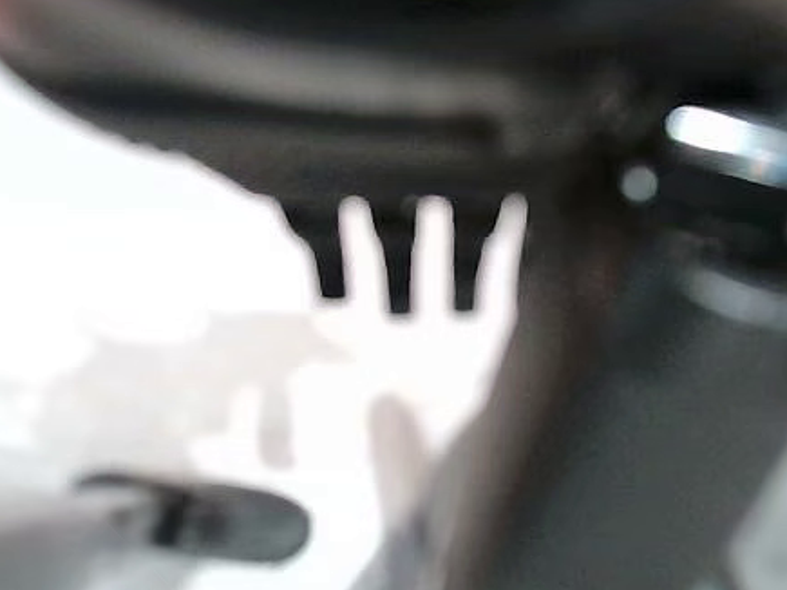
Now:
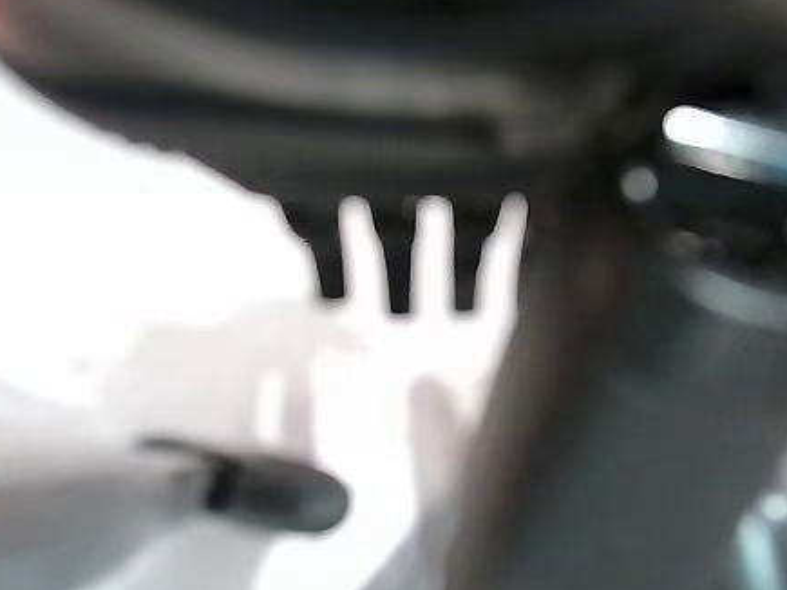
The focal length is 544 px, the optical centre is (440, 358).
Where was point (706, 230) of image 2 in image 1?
on the gripper
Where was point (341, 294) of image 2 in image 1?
on the gripper
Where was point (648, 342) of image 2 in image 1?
on the gripper
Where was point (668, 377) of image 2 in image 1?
on the gripper
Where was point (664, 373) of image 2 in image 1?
on the gripper
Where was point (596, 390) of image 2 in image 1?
on the gripper
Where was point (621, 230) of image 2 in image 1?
on the gripper
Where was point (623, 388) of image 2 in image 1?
on the gripper
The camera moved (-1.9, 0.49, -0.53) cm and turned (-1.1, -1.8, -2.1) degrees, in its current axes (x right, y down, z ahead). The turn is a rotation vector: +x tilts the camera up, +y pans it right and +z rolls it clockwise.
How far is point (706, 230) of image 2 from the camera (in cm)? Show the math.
In image 1: it moves with the camera, so can't triangulate
Depth by eye ≈ 6.0 cm
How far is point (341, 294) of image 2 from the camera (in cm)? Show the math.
In image 1: it moves with the camera, so can't triangulate
Depth by eye ≈ 16.5 cm
